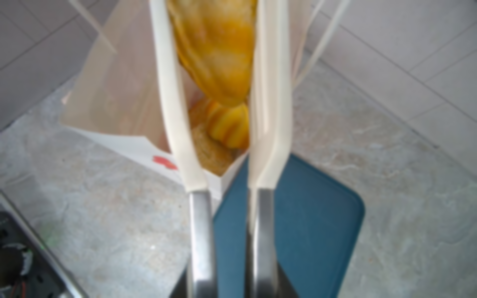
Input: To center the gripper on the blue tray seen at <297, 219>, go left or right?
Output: Right
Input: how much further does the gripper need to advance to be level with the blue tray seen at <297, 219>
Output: Approximately 19.6 centimeters
